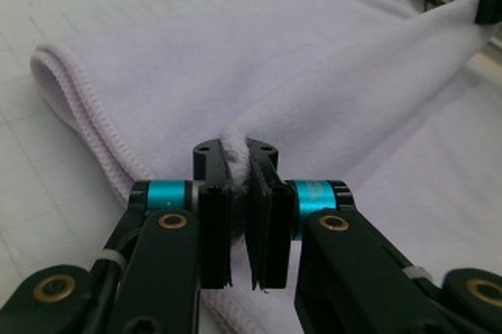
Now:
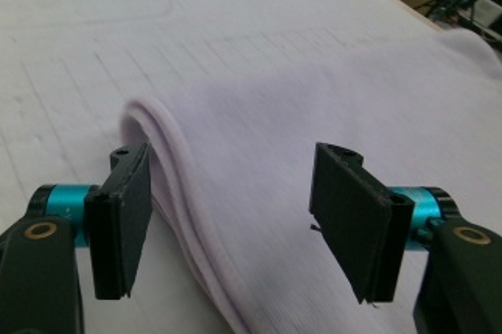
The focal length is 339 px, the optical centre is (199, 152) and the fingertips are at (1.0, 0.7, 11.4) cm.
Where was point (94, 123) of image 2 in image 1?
[27, 80]
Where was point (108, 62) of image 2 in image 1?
[42, 24]
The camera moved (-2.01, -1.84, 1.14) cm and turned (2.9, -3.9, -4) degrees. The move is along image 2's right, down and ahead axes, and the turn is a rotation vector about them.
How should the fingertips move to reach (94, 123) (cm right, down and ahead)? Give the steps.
In image 1: (27, 80)
Lens distortion: small
Corrected for the turn = (27, 80) rotated by (-2.9, 3.9, 4) degrees = (61, 89)
Parallax in y = 89 - 123 = -34 px
Pixels from centre = 89 - 152 = -63 px
Depth = (focal length * move down - pixels from centre * move ahead) / parallax = (339 * (-1.84) - (-63) * 1.14) / (-34) = (-623.76 - (-71.82)) / (-34) = -551.94 / (-34) = 16.2 cm
Right of the camera = (x - centre x) * depth / focal length = (94 - 199) * 16.2 / 339 = -5.0 cm
Down from the camera = (y - centre y) * depth / focal length = (123 - 152) * 16.2 / 339 = -1.4 cm
Offset = (right, down, depth) - fingertips = (-5.0, -1.4, 16.2) - (1.0, 0.7, 11.4) = (-6.0, -2.1, 4.8) cm
Between the fingers? no
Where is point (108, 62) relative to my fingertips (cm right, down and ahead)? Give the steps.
In image 1: (42, 24)
Lens distortion: small
Corrected for the turn = (42, 24) rotated by (-2.9, 3.9, 4) degrees = (80, 37)
Parallax in x = 80 - 108 = -28 px
Pixels from centre = 80 - 199 = -119 px
Depth = (focal length * move right - pixels from centre * move ahead) / parallax = (339 * (-2.01) - (-119) * 1.14) / (-28) = (-681.39 - (-135.66)) / (-28) = -545.73 / (-28) = 19.5 cm
Right of the camera = (x - centre x) * depth / focal length = (108 - 199) * 19.5 / 339 = -5.2 cm
Down from the camera = (y - centre y) * depth / focal length = (62 - 152) * 19.5 / 339 = -5.2 cm
Offset = (right, down, depth) - fingertips = (-5.2, -5.2, 19.5) - (1.0, 0.7, 11.4) = (-6.2, -5.9, 8.1) cm
Between the fingers? no
